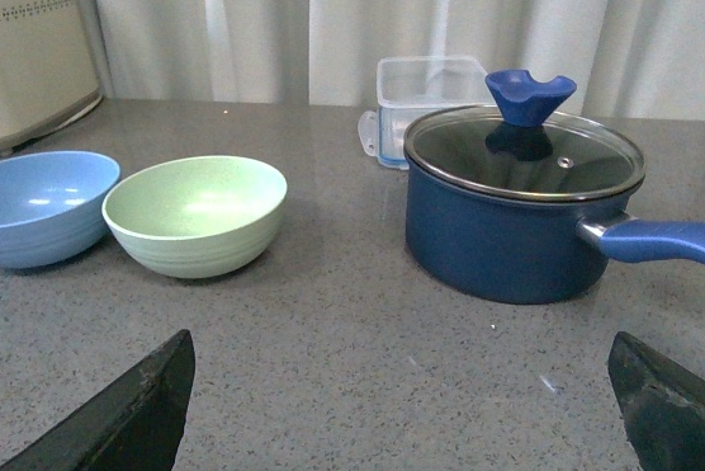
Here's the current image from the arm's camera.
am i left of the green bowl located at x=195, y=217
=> No.
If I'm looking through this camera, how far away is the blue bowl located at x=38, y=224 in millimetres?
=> 345
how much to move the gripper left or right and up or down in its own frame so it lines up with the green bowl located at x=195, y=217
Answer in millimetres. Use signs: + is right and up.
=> (-141, -136)
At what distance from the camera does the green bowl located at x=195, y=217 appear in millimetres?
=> 430
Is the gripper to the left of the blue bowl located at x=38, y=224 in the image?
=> No.
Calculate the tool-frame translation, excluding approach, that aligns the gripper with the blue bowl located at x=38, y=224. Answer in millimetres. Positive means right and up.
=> (-224, -99)
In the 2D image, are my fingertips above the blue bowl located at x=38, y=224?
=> No.
